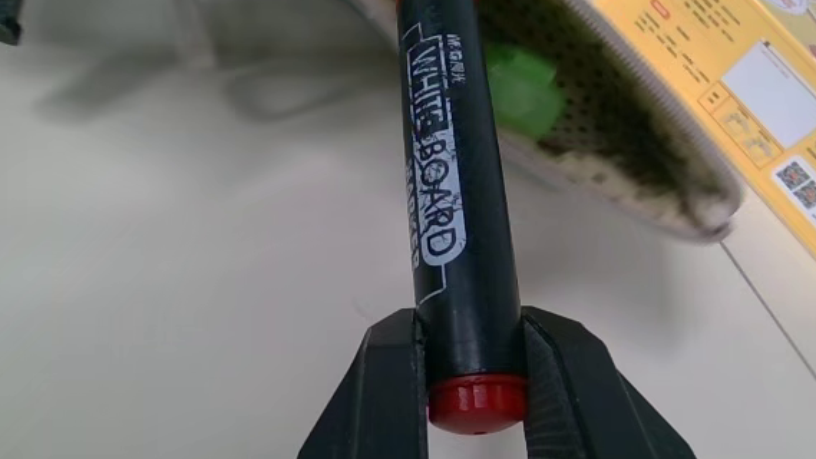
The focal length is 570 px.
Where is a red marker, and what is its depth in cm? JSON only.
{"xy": [443, 165], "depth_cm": 10.2}
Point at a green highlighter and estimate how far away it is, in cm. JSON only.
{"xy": [519, 83], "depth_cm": 17.0}
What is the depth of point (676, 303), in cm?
23.5
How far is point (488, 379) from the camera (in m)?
0.087
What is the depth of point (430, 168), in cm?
10.3
